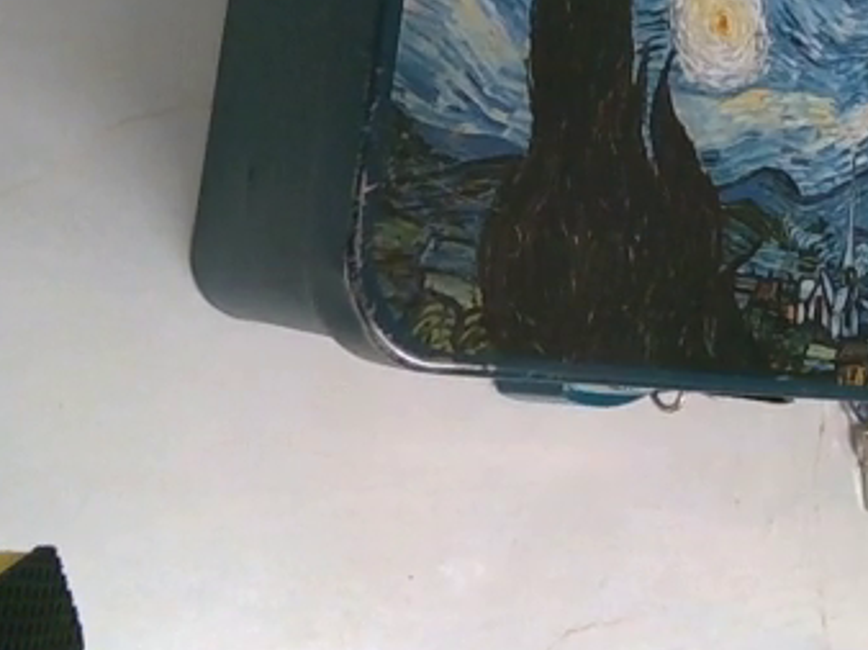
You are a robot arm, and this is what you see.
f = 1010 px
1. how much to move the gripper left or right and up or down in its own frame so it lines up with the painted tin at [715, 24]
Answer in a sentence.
The sideways and vertical offset from the gripper's axis to the painted tin at [715, 24] is 2.5 centimetres right and 2.7 centimetres up.
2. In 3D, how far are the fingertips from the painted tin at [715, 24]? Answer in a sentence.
The fingertips are 10.3 centimetres from the painted tin at [715, 24].
